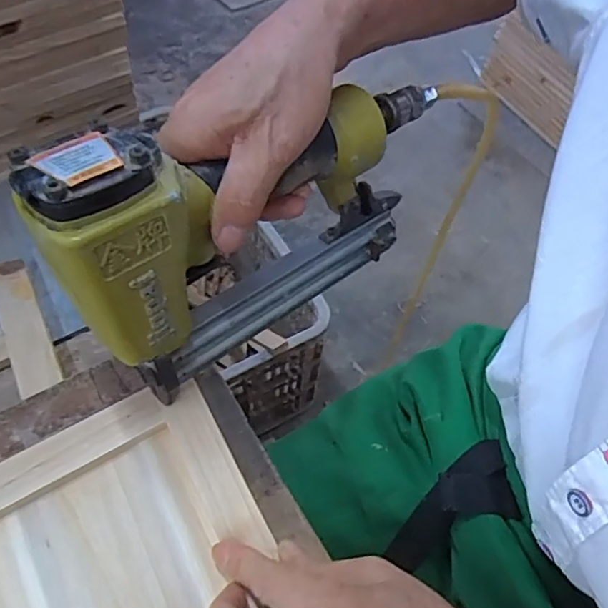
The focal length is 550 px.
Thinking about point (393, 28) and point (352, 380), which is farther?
point (352, 380)

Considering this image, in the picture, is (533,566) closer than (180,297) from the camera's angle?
No

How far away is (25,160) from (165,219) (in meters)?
0.06

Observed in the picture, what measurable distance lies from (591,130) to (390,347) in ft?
3.07

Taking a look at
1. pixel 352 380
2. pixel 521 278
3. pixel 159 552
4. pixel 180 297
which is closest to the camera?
pixel 180 297

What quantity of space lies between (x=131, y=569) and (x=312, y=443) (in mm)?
162

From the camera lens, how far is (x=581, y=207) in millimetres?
261

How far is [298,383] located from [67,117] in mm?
631

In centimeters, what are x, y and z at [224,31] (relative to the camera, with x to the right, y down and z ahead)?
(-26.1, -90.0, 182.0)

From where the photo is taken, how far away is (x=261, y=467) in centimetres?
34.3

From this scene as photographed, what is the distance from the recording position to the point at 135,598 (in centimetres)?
28.8

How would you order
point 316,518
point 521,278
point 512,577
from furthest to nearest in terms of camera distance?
point 521,278 → point 316,518 → point 512,577

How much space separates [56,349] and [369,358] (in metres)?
0.84

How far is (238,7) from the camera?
1922mm

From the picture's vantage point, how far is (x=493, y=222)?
1.40m

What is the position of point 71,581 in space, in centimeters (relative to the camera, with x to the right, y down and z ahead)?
(-12.6, 15.0, 29.3)

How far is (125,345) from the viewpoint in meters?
0.26

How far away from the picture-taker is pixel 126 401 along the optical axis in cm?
34.5

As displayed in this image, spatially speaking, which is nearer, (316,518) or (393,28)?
(393,28)

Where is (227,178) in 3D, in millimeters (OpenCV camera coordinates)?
(-36, -59, 260)

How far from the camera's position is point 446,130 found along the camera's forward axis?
1.55 meters

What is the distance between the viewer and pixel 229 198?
0.26 metres

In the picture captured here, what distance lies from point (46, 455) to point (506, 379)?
0.940 feet
